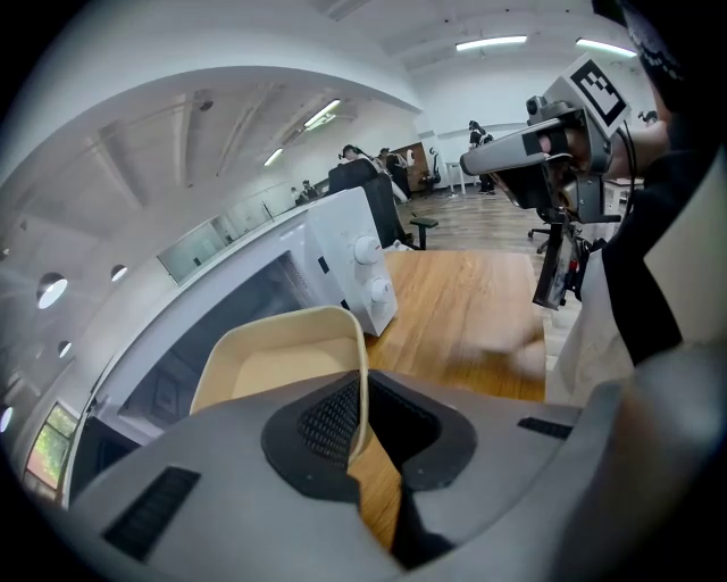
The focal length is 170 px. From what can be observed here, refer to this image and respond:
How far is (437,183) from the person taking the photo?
3822 mm

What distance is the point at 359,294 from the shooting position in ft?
0.824

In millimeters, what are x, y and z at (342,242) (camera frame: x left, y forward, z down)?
(26, 207, -54)

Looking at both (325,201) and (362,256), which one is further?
(362,256)

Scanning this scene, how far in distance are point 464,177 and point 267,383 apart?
5019 millimetres

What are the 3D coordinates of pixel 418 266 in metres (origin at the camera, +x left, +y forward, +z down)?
(-0.158, 0.470, -0.056)

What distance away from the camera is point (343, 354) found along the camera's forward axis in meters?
0.141

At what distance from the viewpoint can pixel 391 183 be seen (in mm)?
1146

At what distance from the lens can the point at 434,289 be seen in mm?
379

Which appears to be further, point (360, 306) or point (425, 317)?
point (425, 317)

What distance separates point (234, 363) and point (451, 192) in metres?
4.748

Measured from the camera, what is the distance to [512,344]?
0.216m

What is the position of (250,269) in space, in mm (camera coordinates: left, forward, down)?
(117, 158, -17)

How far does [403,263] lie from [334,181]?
0.907 meters

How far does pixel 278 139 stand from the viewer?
3400 millimetres

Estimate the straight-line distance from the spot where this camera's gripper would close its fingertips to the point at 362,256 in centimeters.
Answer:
15.0

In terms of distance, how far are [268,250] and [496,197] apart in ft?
13.254

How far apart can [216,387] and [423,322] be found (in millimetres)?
333

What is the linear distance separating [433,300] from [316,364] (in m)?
0.290

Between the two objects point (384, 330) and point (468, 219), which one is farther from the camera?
point (468, 219)

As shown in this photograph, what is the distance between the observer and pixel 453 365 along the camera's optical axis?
23.6 cm

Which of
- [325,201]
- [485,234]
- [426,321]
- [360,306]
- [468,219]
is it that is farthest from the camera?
[468,219]

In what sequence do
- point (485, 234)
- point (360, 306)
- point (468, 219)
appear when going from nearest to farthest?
point (360, 306) < point (485, 234) < point (468, 219)

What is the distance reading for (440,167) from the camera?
3567mm

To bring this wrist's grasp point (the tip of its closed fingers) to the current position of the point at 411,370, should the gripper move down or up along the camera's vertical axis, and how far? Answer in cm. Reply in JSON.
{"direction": "down", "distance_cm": 8.4}

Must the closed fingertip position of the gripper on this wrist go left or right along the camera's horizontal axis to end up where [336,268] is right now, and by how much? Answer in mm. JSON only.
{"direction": "left", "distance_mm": 44}

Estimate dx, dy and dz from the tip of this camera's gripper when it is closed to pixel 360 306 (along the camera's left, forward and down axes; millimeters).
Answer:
(12, 156, -22)
